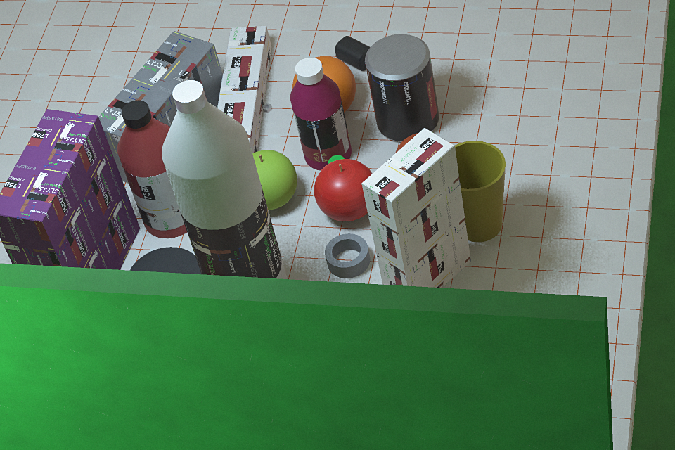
What depth would a depth sensor at the camera report for the box @ column 246, row 79 in m? Return JSON. Answer: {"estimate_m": 1.99}
Calculate the distance from the box @ column 246, row 79 to the bottle @ column 318, row 114. (in m) Return JSON. Answer: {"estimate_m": 0.17}
I'd like the distance from the camera to point column 171, row 249. (in m) Return JSON. Answer: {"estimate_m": 1.88}
I need the actual distance from point column 576, row 119 to point column 109, row 252, not the on-screen one. (in m) Return JSON. Answer: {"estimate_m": 0.56}
Depth of the bottle @ column 318, row 114 from the viewer in m? Return JSON. Answer: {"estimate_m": 1.86}
nearer the camera? point column 426, row 155 or point column 479, row 93
Return JSON. Answer: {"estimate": "point column 426, row 155"}
